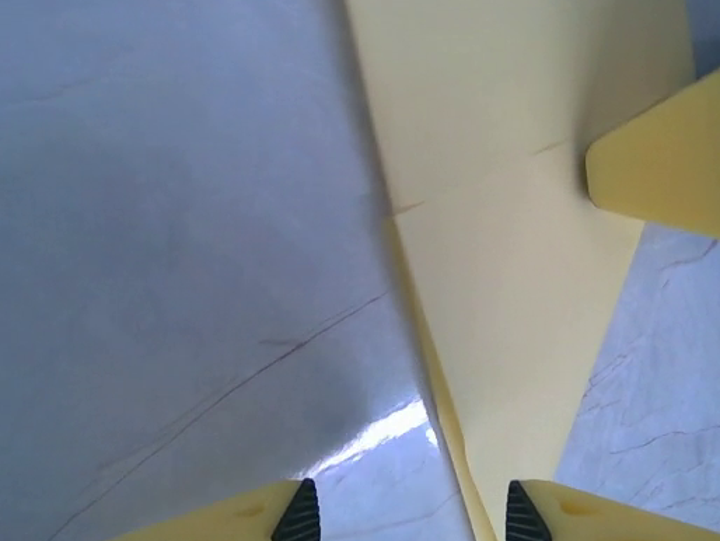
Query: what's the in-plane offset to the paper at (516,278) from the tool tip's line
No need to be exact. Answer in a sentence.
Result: Getting the TCP in line with the paper at (516,278) takes 24 millimetres to the right and 22 millimetres up.
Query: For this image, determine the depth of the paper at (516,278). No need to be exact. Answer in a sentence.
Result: The photo places the paper at (516,278) at a depth of 125 millimetres.
